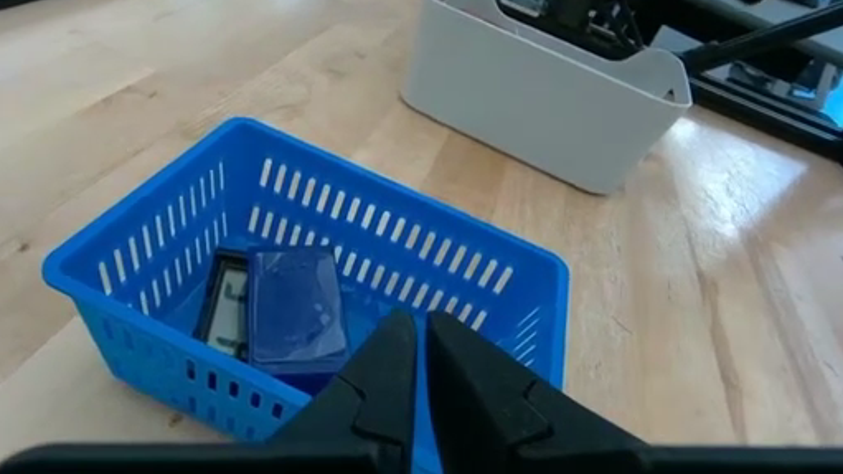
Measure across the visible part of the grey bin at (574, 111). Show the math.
True span ≈ 17.7 cm
Edges: (417, 32), (660, 136)
Span in pixels = √((660 − 417)² + (136 − 32)²) = 264 px
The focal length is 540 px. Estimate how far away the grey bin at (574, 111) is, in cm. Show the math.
Depth = focal length × true span / span in pixels = 540 × 17.7 / 264 = 36.2 cm
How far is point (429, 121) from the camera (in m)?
0.412
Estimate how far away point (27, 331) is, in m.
0.202
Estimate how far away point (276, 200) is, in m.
0.247
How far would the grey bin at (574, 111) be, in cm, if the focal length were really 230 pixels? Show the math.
Depth = focal length × true span / span in pixels = 230 × 17.7 / 264 = 15.4 cm
